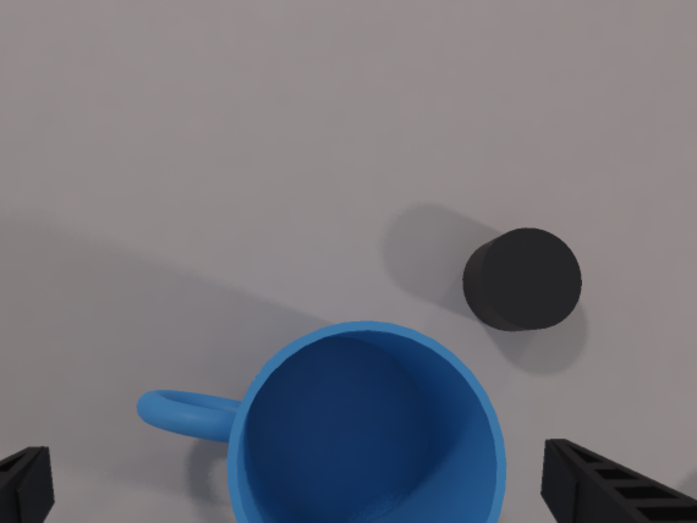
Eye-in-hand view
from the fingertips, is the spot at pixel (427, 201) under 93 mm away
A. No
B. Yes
A
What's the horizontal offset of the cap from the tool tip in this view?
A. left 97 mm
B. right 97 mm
B
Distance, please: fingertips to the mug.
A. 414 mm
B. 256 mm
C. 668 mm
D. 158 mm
D
